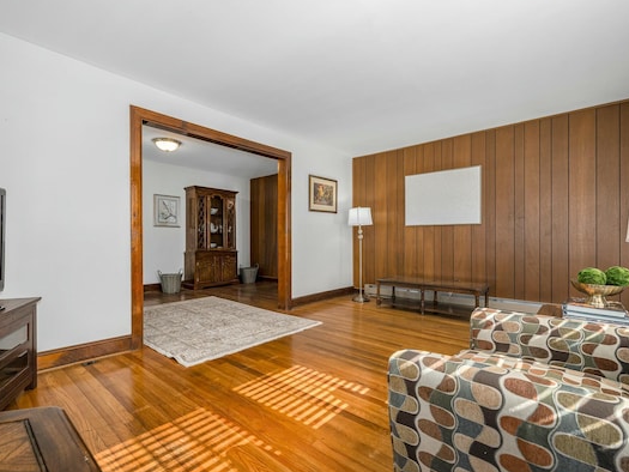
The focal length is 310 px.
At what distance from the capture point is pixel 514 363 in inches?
57.1

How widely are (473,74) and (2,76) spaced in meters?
3.68

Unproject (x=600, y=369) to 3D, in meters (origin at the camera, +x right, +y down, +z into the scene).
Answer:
(1.25, 0.58, 1.40)

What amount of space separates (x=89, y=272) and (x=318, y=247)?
312 cm

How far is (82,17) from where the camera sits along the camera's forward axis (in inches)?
80.8

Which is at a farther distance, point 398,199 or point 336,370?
point 398,199

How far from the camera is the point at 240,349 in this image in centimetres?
280

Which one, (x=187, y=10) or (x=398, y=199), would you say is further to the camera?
(x=398, y=199)

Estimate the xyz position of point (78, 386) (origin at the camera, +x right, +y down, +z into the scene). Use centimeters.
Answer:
(-161, 102, 208)

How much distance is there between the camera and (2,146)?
2.16 metres

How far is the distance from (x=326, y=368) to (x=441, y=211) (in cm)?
314

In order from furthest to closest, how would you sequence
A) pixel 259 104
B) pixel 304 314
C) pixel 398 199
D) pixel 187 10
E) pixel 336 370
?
pixel 398 199
pixel 304 314
pixel 259 104
pixel 336 370
pixel 187 10

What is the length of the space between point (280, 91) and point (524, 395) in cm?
311

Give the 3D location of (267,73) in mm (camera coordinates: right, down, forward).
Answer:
(-420, -1441, 2800)

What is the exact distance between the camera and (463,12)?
205 cm

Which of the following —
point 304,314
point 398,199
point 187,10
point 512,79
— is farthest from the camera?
point 398,199

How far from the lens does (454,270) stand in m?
4.54

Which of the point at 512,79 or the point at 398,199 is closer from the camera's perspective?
the point at 512,79

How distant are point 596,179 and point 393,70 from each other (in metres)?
2.72

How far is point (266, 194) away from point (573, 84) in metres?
5.64

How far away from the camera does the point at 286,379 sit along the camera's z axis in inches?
88.8

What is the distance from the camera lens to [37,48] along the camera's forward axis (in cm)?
233

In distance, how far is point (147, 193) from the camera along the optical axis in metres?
5.97
